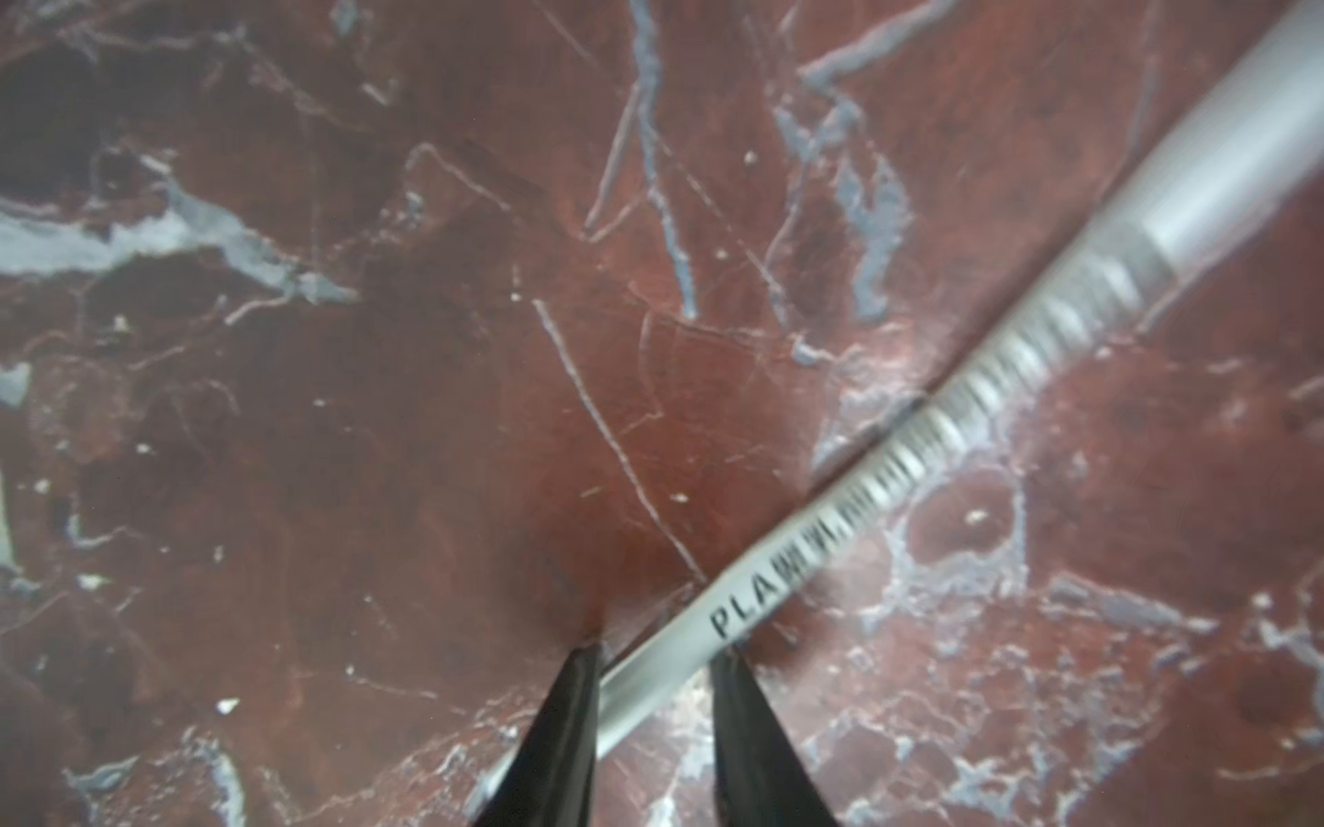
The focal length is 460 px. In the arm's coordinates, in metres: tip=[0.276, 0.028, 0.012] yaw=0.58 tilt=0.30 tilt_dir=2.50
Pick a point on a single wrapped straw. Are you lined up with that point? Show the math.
Single wrapped straw: at (931, 431)
Where the gripper would land: (654, 665)
Error right in the image ≈ 0.051 m
Error up in the image ≈ 0.048 m
Image right, in the arm's axes = (cos(yaw), sin(yaw)) = (cos(0.58), sin(0.58)) = (0.836, 0.548)
Image up, in the arm's axes = (-sin(yaw), cos(yaw)) = (-0.548, 0.836)
Move = error right · image right + error up · image up = 0.051 · (0.836, 0.548) + 0.048 · (-0.548, 0.836) = (0.016, 0.068) m
New position = tip + move = (0.276, 0.028) + (0.016, 0.068) = (0.292, 0.096) m
Length of the move = √(0.016² + 0.068²) = 0.070 m
Lined up (within 0.02 m)? 0.070 ≥ 0.02, so no
